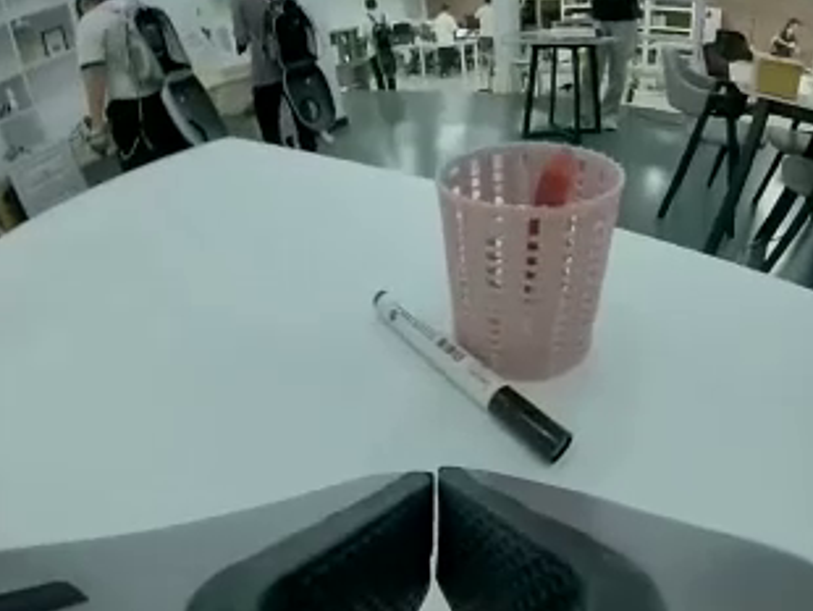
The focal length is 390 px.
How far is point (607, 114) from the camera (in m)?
3.075
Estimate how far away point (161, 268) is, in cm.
34.2
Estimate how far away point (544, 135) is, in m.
2.940
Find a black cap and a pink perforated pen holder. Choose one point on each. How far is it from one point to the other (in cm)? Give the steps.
Black cap: pixel (528, 426), depth ~ 16.8 cm
Pink perforated pen holder: pixel (528, 255), depth ~ 16.3 cm
Offset in the image plane ~ 7.6 cm
Depth offset = 16.8 - 16.3 = 0.5 cm
Straight-line distance = sqrt(offset in the image plane**2 + depth offset**2) = sqrt(7.6**2 + 0.5**2) = 7.6 cm
